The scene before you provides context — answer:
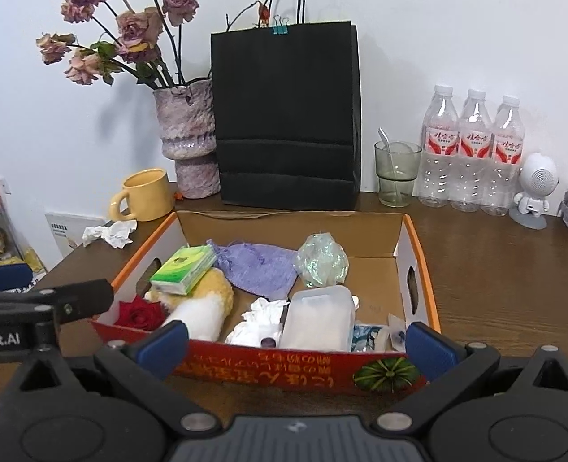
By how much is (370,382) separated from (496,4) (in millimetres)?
623

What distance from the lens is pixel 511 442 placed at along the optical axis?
0.129ft

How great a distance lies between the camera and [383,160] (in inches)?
22.24

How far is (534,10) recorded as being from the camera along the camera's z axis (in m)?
0.36

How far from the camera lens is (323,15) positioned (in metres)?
0.52

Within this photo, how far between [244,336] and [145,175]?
48.2 centimetres

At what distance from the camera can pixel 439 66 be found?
1.635ft

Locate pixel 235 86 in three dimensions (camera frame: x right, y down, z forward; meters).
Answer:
(-0.087, -0.252, 0.540)

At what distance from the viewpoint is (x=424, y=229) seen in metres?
0.52

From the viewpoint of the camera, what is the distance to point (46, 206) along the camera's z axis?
3.699ft

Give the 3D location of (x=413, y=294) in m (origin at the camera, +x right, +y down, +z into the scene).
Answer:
(0.139, 0.067, 0.336)

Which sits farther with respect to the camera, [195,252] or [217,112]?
[217,112]

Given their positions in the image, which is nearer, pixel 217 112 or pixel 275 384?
pixel 275 384

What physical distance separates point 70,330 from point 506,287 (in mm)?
599

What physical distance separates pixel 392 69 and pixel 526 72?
26.1cm

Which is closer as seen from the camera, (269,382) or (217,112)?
(269,382)

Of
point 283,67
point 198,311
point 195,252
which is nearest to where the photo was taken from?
point 198,311

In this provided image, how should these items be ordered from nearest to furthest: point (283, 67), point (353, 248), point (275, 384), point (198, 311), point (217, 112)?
point (275, 384)
point (198, 311)
point (353, 248)
point (283, 67)
point (217, 112)

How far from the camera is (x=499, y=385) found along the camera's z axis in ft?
0.23

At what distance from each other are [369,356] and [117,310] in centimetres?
26.7

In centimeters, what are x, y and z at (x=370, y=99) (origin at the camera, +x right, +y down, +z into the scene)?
(16.1, -24.8, 57.7)

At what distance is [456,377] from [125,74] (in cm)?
90.6

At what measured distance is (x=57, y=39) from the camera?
1.592 ft
